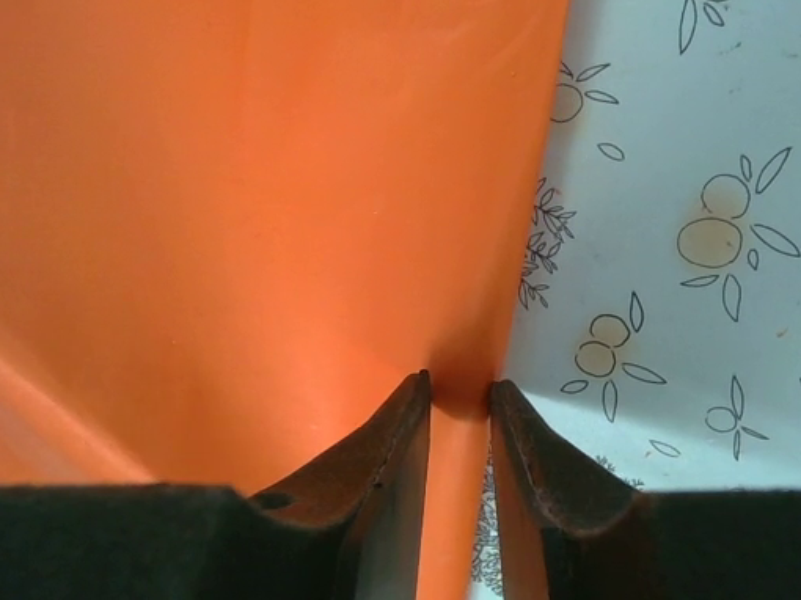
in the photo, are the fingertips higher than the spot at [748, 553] Yes.
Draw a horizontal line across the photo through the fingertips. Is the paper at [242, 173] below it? No.
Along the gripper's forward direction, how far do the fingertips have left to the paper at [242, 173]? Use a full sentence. The fingertips would come level with the paper at [242, 173] after a forward move of 4.7 centimetres.
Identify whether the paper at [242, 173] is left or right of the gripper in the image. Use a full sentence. With respect to the fingers, the paper at [242, 173] is located on the left.
